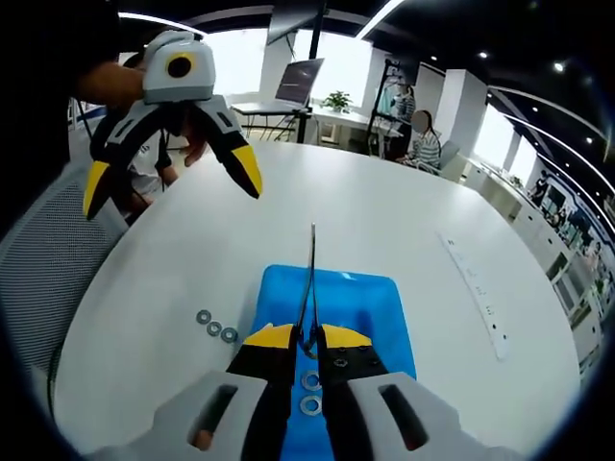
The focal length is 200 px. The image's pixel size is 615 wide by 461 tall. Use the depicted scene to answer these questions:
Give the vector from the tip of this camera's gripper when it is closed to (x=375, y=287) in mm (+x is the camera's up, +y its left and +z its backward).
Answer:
(10, -61, -60)

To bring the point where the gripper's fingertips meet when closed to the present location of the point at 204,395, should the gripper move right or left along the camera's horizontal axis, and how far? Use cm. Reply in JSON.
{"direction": "left", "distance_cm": 3.7}

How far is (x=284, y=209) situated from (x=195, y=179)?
22.9cm

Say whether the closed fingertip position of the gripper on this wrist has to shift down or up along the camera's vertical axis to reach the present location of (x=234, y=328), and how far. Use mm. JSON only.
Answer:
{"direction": "down", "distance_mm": 28}

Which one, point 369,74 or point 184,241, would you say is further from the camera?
point 369,74

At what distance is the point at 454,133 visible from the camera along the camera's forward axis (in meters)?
2.78

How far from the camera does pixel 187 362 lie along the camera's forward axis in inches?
5.18

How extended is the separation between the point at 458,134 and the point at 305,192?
419.8 cm

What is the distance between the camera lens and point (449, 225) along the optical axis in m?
0.41

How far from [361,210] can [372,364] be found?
33.5 cm

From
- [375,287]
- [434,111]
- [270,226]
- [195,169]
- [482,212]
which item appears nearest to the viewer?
[375,287]

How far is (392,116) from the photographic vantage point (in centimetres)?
152.2

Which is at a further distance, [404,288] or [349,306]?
[404,288]

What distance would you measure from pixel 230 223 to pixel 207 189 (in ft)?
0.42

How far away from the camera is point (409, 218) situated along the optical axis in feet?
1.28

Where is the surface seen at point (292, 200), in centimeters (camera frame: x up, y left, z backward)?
(6.3, 3.0, -36.8)

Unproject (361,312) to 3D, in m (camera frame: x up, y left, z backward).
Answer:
(-0.082, -0.056, -0.199)

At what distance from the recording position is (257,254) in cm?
25.3

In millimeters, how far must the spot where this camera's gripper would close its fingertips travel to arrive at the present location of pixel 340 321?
78

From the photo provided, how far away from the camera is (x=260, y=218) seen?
312 millimetres

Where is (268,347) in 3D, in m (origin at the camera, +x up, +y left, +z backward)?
(-0.050, 0.018, -0.079)

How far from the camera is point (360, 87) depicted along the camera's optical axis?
3.23m

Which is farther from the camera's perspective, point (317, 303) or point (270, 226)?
point (270, 226)

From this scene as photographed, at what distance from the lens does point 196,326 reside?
0.533 feet

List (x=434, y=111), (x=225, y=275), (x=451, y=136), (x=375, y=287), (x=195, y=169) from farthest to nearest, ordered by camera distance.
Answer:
1. (x=434, y=111)
2. (x=451, y=136)
3. (x=195, y=169)
4. (x=225, y=275)
5. (x=375, y=287)

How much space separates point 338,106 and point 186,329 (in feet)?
10.75

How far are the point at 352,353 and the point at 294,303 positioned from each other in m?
0.12
